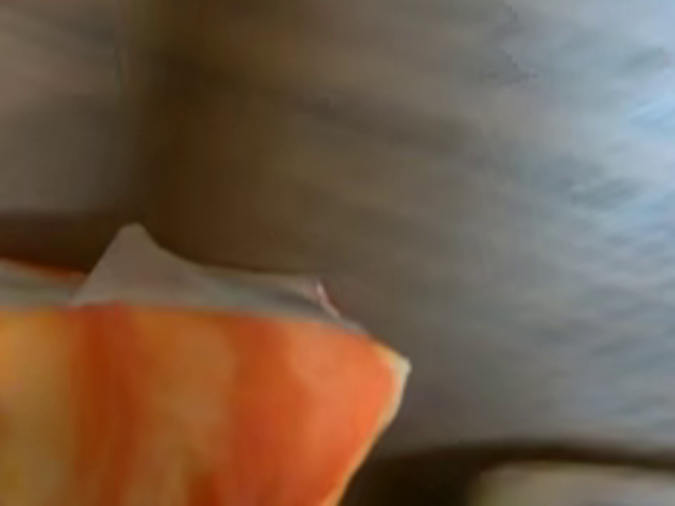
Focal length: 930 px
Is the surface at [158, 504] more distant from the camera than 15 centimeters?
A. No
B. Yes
A. No
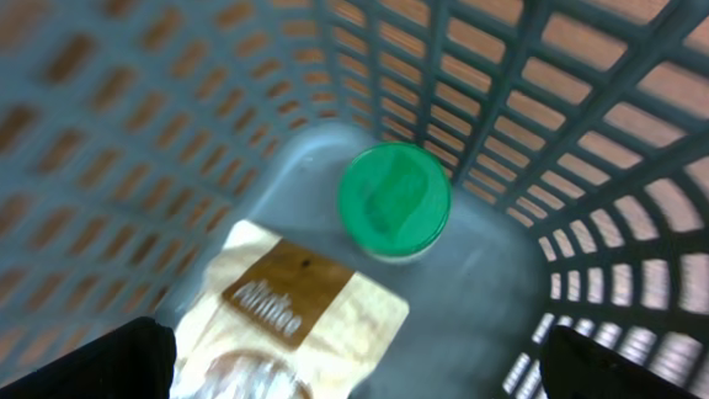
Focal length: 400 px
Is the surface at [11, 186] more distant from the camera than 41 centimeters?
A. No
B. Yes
A. No
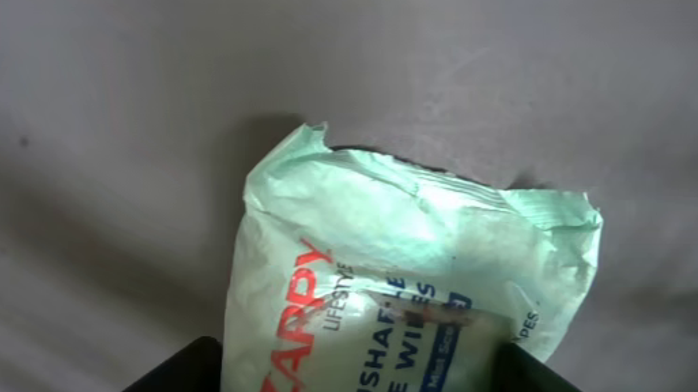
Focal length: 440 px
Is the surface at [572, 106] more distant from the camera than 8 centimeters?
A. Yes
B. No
A. Yes
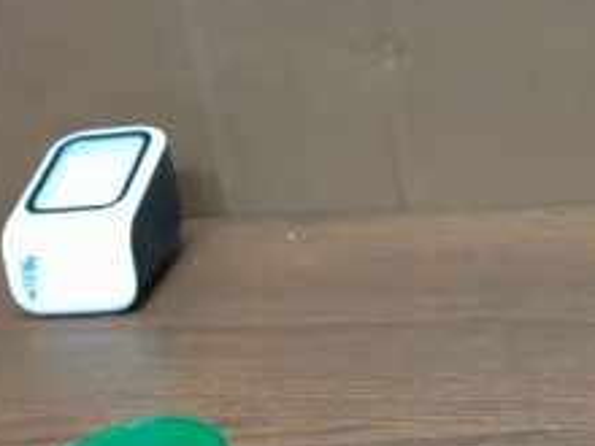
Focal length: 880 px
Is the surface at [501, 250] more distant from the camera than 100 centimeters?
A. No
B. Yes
A. No
